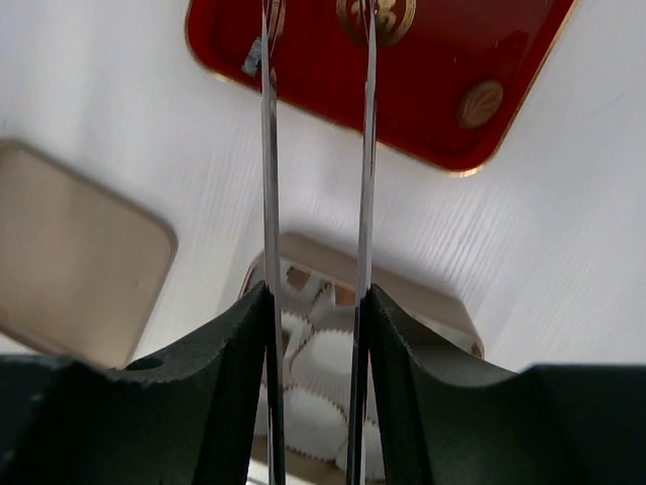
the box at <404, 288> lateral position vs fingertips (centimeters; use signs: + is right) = 7
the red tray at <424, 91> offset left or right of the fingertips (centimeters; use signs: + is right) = 8
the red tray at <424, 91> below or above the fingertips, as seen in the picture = above
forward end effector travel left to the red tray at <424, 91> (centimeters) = 19
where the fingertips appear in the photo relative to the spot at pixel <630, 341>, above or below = above
